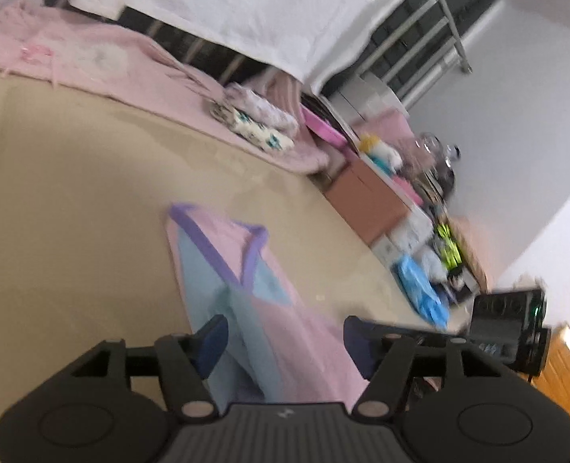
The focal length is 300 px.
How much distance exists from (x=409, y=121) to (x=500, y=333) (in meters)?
1.286

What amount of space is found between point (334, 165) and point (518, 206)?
85.1cm

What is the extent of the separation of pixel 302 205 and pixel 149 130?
0.308 meters

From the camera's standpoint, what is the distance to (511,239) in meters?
0.968

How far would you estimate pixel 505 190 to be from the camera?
1.007 m

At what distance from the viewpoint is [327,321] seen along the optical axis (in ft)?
1.006

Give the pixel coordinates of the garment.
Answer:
(247, 302)

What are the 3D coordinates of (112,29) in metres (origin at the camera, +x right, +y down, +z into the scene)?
(-0.370, -0.443, 0.454)

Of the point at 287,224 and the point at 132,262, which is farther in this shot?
the point at 287,224

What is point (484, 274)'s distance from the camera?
809mm

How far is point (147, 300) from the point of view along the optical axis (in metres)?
0.183

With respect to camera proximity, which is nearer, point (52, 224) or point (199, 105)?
point (52, 224)

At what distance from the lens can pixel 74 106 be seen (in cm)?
28.8

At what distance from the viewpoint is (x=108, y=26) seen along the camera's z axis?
1.474ft

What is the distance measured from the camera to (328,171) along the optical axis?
0.798 meters

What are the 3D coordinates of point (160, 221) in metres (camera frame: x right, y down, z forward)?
(-0.113, -0.010, 0.254)

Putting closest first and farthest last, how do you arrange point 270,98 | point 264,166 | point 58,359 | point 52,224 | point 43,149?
point 58,359
point 52,224
point 43,149
point 264,166
point 270,98

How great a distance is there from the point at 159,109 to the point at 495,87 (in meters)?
1.459
